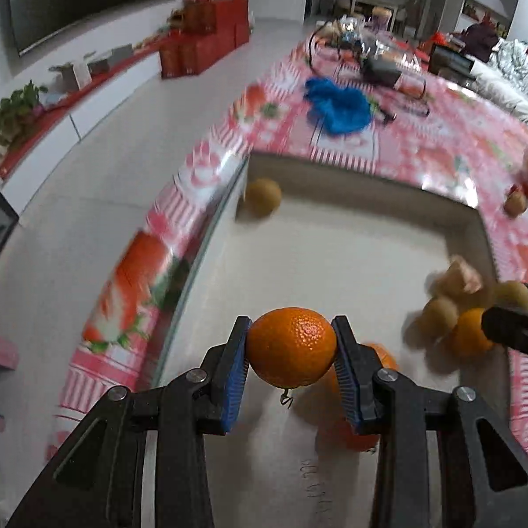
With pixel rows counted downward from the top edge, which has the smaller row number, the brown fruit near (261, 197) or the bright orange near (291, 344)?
The brown fruit

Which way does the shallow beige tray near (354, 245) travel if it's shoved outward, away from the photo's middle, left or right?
Right

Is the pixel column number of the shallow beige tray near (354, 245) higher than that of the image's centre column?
Yes

